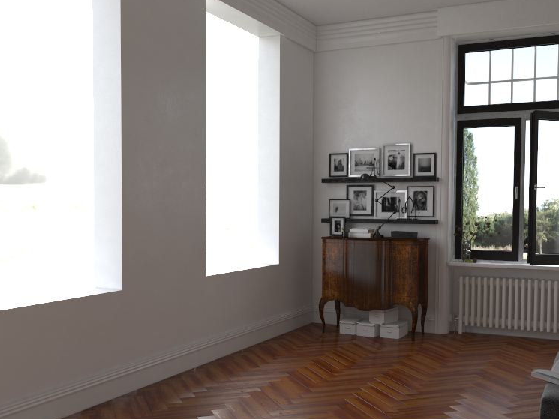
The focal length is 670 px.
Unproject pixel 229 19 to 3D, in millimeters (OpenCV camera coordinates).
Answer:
(-555, -2105, 7466)

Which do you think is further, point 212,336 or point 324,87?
point 324,87

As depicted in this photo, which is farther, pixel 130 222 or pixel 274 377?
pixel 274 377

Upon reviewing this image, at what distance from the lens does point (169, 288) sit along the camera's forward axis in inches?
241

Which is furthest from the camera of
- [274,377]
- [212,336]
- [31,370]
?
[212,336]

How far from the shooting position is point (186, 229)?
20.9ft

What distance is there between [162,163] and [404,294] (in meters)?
3.41

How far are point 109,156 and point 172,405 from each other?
6.93 ft

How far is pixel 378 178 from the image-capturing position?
8345 mm

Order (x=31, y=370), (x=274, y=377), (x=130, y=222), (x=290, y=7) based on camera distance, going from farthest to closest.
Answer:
(x=290, y=7)
(x=274, y=377)
(x=130, y=222)
(x=31, y=370)

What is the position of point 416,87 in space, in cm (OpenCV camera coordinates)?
(171, -153, 840)

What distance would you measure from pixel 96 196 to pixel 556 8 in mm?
5461

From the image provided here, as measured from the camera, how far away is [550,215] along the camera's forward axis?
7.62 metres

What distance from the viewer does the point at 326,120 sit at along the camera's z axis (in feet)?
29.4

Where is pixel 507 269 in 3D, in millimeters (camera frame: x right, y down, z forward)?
(2782, 732, 8064)

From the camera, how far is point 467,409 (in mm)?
5123

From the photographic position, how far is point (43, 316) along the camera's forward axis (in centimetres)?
475

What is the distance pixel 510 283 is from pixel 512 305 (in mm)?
279

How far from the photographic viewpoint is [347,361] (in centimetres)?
673

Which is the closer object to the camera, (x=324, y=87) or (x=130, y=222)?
(x=130, y=222)

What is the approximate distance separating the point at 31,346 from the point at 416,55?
5855 mm

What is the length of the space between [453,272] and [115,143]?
489 centimetres

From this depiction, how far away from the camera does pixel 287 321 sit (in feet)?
27.3
